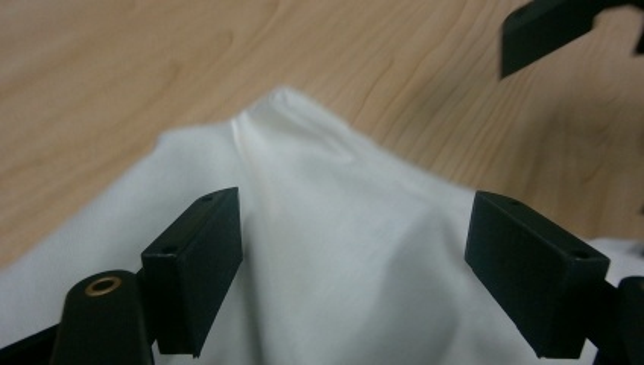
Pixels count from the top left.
Which of the spot at (99, 266) and the folded white cloth at pixel (334, 251) is at the front, depth-wise? Tell me briefly.
Answer: Should be the spot at (99, 266).
Between the folded white cloth at pixel (334, 251) and the spot at (524, 286), how far is it? Roughly is fine. Tell me briefly.
Answer: Best guess: 8cm.
Checking: how far is the spot at (187, 291) from my camera right now? Roughly is fine. Tell me briefly.
Answer: Depth: 7cm.
quick check: the spot at (134, 134) or the spot at (524, 286) closer to cam? Tell me briefly.
Answer: The spot at (524, 286) is closer to the camera.
the camera and the spot at (407, 189) less than 8cm apart? (Y/N)
Answer: N
